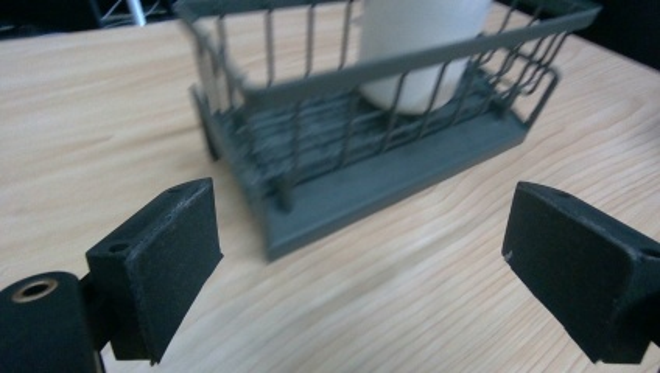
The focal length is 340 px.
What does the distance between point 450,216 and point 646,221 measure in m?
0.14

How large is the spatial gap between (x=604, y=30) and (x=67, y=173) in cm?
135.0

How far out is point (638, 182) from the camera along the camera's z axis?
10.37 inches

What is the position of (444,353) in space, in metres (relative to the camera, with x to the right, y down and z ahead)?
(0.056, 0.081, 0.164)

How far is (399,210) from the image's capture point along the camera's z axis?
0.730ft

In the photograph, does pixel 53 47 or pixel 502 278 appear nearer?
pixel 502 278

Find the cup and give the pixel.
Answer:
(421,47)

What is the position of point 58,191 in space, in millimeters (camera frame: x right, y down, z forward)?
(-173, 3, 213)

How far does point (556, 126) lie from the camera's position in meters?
0.31

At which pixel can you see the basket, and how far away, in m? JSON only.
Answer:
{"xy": [374, 179], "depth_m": 0.210}

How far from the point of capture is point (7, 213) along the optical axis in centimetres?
20.0

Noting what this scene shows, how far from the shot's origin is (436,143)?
237 mm

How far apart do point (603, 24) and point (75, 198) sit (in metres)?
1.35

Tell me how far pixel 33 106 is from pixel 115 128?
0.256ft

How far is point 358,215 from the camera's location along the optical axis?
20.5cm

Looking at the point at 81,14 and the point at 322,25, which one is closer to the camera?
the point at 322,25

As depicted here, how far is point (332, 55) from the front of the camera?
1.228 feet

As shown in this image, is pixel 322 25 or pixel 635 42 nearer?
pixel 322 25

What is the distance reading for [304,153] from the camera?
200 mm
